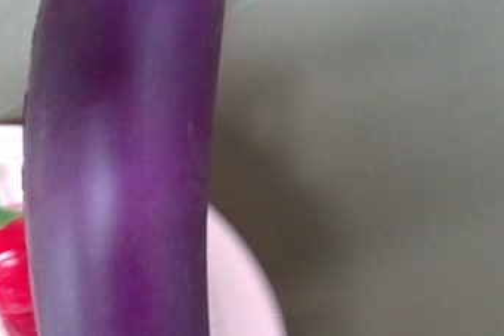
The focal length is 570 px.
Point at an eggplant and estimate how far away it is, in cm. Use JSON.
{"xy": [127, 28], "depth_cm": 9.2}
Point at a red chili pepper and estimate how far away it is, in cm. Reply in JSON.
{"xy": [0, 244], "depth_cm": 22.3}
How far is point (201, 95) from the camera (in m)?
0.101
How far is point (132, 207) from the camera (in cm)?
9.7
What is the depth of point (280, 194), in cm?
21.9
